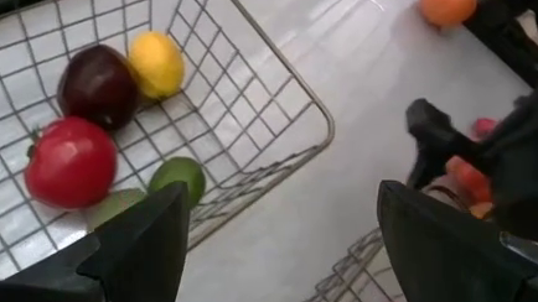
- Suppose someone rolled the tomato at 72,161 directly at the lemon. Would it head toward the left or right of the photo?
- right
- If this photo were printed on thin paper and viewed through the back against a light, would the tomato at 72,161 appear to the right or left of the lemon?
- right
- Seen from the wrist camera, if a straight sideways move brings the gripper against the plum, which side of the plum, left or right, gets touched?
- right
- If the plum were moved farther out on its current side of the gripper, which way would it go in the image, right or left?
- left
